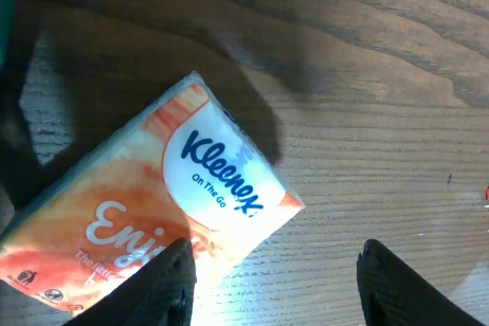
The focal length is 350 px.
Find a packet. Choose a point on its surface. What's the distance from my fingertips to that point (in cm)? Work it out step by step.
Where the fingertips would meet: at (270, 257), depth ≈ 9.5 cm
Packet: at (178, 181), depth ≈ 8.9 cm
Ahead = object depth − fingertip depth = 8.9 − 9.5 = -0.6 cm
Right of the fingertips ≈ -2.4 cm
Down from the fingertips ≈ -2.2 cm
Total distance = √(ahead² + right² + down²) = √((-0.6)² + (-2.4)² + (-2.2)²) = 3.3 cm
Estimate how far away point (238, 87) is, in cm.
11.8
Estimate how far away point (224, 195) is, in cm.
9.3
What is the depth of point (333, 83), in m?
0.130
